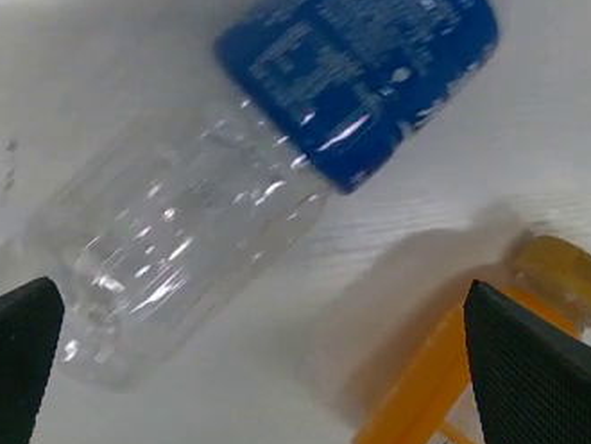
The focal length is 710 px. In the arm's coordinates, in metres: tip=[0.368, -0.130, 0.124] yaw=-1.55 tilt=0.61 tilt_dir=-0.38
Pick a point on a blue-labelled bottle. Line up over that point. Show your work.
Blue-labelled bottle: pixel (353, 43)
Spot straight below the gripper: (189, 164)
Error right in the image: about 0.037 m
Error up in the image: about 0.046 m
Image right, in the arm's axes = (cos(yaw), sin(yaw)) = (cos(-1.55), sin(-1.55)) = (0.021, -1.000)
Image up, in the arm's axes = (-sin(yaw), cos(yaw)) = (1.000, 0.021)
Move = error right * image right + error up * image up = 0.037 * (0.021, -1.000) + 0.046 * (1.000, 0.021) = (0.047, -0.036) m
New position = tip + move = (0.368, -0.130) + (0.047, -0.036) = (0.415, -0.166) m
Length of the move = sqrt(0.047^2 + (-0.036)^2) = 0.059 m
Lined up before moving (within 0.02 m)? 0.059 >= 0.02, so no
